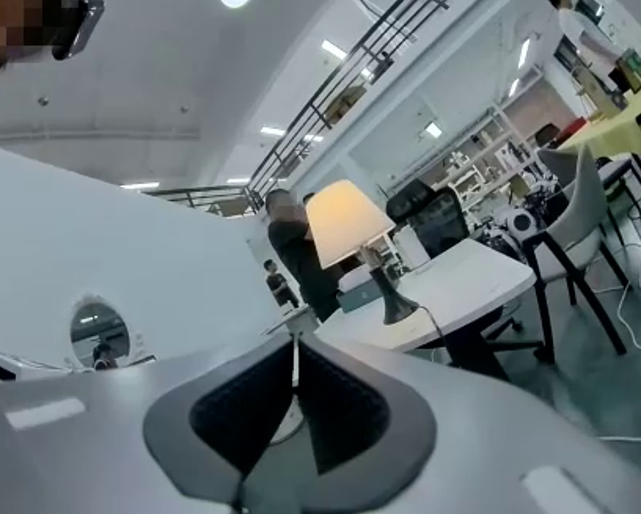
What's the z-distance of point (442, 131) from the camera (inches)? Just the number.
158.5
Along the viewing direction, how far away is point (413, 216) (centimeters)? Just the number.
150.4
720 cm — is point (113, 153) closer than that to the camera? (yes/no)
Yes
